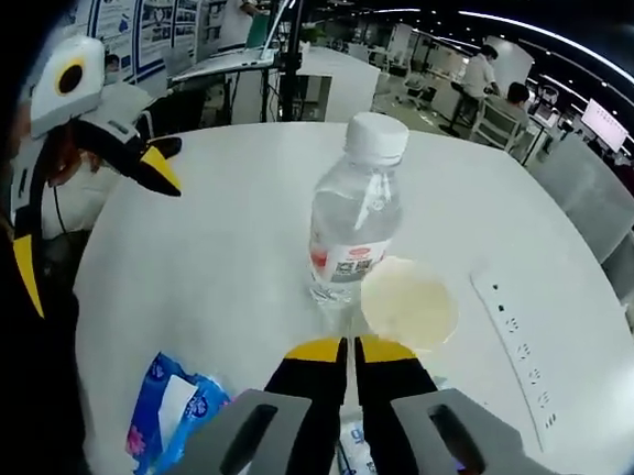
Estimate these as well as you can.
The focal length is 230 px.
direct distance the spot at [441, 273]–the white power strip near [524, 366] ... 0.187m
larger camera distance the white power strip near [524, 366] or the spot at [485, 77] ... the spot at [485, 77]
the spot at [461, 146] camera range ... 0.571m
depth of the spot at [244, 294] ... 0.235m
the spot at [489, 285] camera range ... 0.259m
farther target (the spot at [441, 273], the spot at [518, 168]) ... the spot at [518, 168]
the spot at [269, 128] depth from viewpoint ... 0.489m
